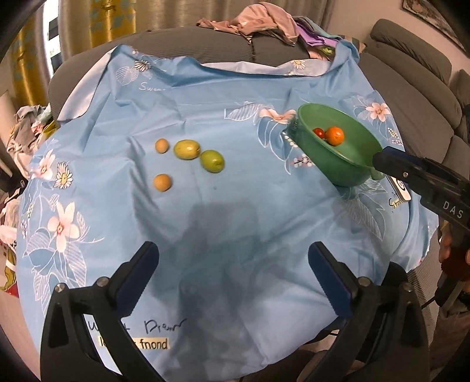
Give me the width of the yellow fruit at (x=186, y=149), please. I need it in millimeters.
45 millimeters
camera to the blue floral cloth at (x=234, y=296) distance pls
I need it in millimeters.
169 millimeters
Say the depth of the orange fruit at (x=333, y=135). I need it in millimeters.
354 millimeters
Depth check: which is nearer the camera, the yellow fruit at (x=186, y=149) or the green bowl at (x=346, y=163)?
The green bowl
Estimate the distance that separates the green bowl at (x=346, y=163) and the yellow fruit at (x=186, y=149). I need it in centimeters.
25.5 centimeters
